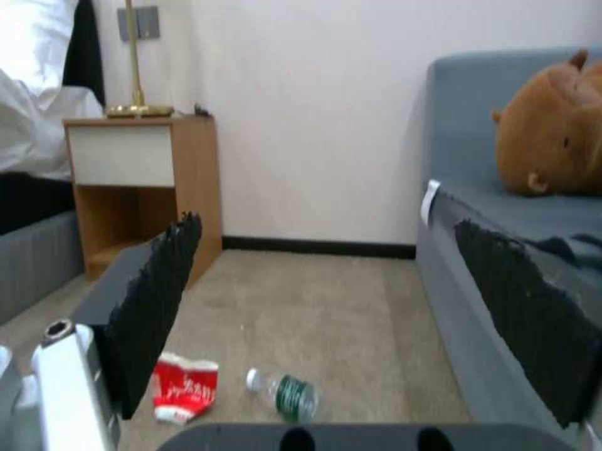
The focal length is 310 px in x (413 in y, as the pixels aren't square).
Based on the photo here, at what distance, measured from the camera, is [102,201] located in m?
1.132

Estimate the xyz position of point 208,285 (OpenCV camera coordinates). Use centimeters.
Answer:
(-32.5, 15.4, 106.4)

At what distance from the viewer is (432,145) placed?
1.000 metres

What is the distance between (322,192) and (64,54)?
1044 mm

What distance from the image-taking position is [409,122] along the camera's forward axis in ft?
3.735

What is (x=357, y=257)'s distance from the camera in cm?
125.0

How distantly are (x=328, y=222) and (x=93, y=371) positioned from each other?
3.945ft

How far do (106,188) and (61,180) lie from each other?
0.137m

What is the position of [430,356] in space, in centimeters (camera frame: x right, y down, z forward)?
(32.2, 24.4, 75.6)

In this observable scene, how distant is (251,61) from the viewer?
3.935 ft

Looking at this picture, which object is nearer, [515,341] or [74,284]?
[515,341]

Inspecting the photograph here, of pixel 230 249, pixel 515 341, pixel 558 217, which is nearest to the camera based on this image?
pixel 515 341

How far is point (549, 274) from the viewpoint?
0.082 meters

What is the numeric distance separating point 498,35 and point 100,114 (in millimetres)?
1540

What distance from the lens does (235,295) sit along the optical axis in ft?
3.307

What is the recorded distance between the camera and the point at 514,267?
0.089 m

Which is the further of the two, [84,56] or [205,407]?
[84,56]

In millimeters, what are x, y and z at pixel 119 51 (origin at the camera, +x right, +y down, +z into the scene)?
(-765, -554, 1268)

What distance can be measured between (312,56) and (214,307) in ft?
2.548

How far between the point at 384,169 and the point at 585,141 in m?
0.638

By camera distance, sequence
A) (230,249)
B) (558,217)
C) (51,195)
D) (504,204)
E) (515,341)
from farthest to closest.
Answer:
1. (230,249)
2. (51,195)
3. (504,204)
4. (558,217)
5. (515,341)

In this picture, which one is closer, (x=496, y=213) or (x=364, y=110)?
(x=496, y=213)

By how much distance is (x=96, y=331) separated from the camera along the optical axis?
6.8 cm
